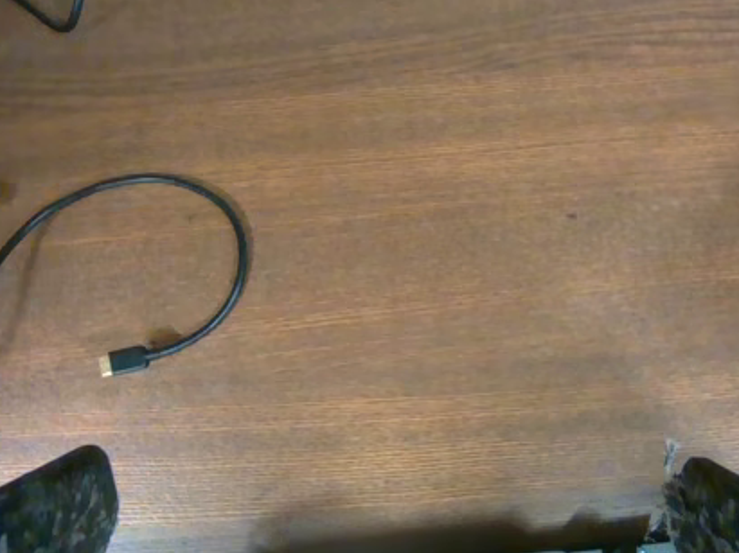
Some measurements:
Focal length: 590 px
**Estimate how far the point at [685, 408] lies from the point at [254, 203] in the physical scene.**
31.3 cm.

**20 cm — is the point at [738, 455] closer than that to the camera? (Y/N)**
N.

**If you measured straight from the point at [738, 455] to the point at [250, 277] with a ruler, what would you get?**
33.3 cm.

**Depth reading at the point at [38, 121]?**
42.8 cm.

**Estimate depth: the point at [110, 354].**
37.8 cm.

